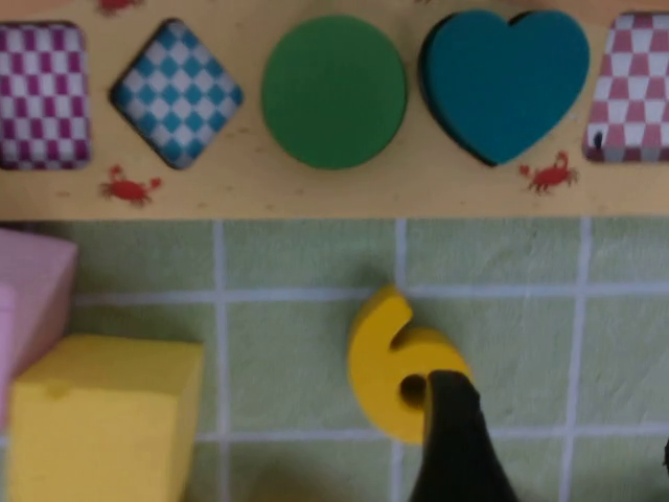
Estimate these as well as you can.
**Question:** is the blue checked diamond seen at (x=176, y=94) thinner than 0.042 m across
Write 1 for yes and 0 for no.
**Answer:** 1

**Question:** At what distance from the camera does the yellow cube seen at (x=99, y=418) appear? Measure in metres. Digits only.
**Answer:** 0.138

